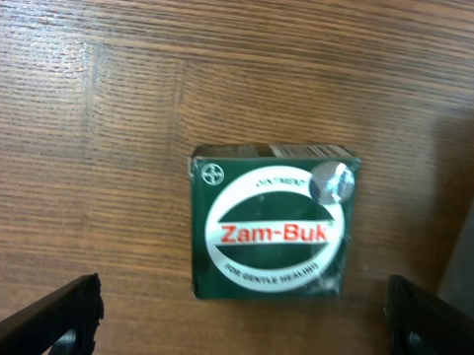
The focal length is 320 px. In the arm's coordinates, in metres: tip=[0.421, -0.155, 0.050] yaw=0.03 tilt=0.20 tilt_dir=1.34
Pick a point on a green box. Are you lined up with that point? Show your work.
Green box: pixel (274, 190)
Where the gripper would land: (237, 242)
Gap right in the image ≈ 0.014 m
Gap up in the image ≈ 0.021 m
Image right, in the arm's axes = (cos(yaw), sin(yaw)) = (cos(0.03), sin(0.03)) = (1.000, 0.030)
Image up, in the arm's axes = (-sin(yaw), cos(yaw)) = (-0.030, 1.000)
Move = gap right · image right + gap up · image up = 0.014 · (1.000, 0.030) + 0.021 · (-0.030, 1.000) = (0.013, 0.021) m
Goal = tip + move = (0.421, -0.155) + (0.013, 0.021) = (0.434, -0.134) m
Distance to move = √(0.013² + 0.021²) = 0.025 m
Lined up (within 0.02 m)? 0.025 ≥ 0.02, so no
